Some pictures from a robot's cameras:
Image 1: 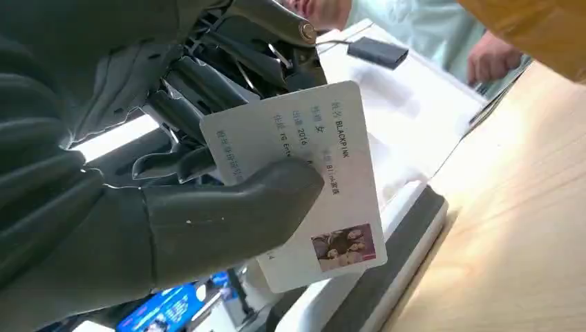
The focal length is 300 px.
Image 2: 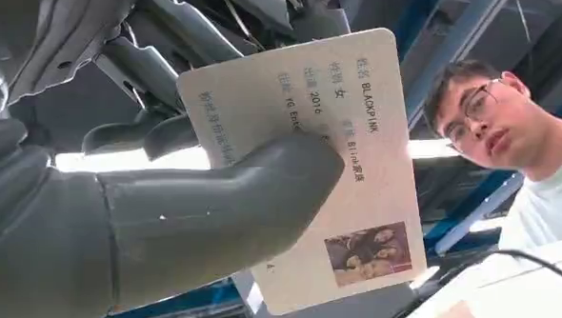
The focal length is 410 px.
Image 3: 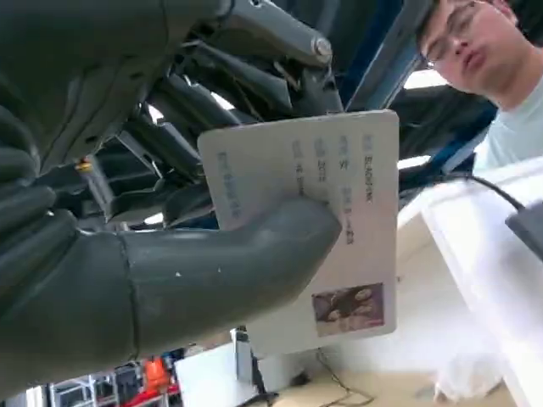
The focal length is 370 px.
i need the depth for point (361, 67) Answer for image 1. Looks like 42.6 centimetres.
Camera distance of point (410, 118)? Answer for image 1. 39.1 centimetres or so.
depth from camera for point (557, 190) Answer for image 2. Close to 65.7 centimetres.
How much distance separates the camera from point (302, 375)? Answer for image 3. That's 124.6 centimetres.
